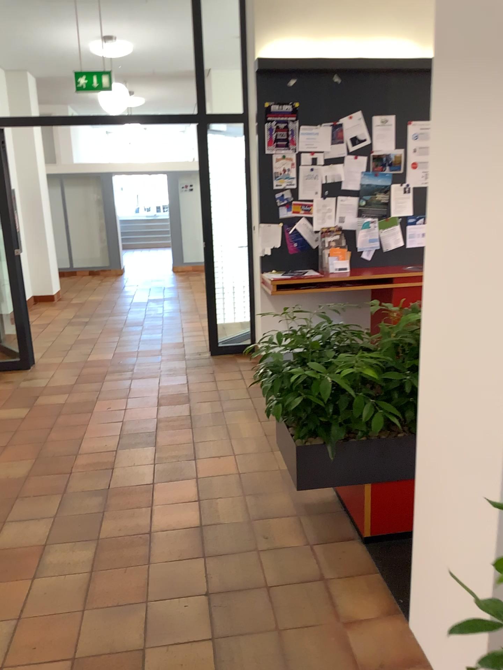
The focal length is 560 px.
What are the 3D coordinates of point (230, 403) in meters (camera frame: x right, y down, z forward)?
(-0.16, 0.61, 4.46)

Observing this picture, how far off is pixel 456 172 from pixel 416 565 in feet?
4.30

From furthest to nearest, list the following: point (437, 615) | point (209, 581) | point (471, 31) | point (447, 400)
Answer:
point (209, 581) → point (437, 615) → point (447, 400) → point (471, 31)

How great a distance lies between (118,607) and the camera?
2.25 metres

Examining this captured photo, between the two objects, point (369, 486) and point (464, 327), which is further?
point (369, 486)

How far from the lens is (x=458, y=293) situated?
5.12 feet

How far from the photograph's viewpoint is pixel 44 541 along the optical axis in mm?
2691

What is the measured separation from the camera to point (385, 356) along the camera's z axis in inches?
97.4

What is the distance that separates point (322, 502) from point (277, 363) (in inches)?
36.7

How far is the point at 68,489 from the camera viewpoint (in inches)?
125

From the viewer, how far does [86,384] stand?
489 centimetres

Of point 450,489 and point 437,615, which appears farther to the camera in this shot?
point 437,615

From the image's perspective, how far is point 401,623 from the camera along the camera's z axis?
2.12 metres

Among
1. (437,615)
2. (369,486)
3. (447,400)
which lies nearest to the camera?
(447,400)

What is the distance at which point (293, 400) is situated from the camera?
2.39 m

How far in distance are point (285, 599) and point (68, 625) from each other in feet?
2.82

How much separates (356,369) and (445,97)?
3.75ft

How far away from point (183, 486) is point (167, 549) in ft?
1.92

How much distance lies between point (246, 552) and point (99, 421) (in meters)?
1.93

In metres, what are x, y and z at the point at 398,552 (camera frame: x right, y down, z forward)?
(0.66, 1.01, 2.50)

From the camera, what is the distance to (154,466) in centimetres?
343

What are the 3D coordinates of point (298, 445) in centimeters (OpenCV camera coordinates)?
(22, 52, 248)
